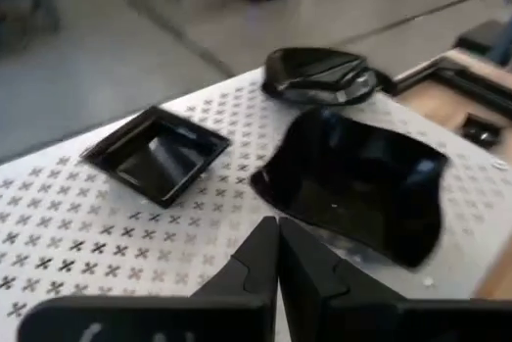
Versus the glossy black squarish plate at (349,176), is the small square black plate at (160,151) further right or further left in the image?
left
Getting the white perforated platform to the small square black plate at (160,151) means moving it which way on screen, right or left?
right
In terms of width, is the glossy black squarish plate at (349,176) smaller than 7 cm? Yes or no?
no
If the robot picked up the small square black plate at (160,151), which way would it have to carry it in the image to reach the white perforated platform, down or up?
down
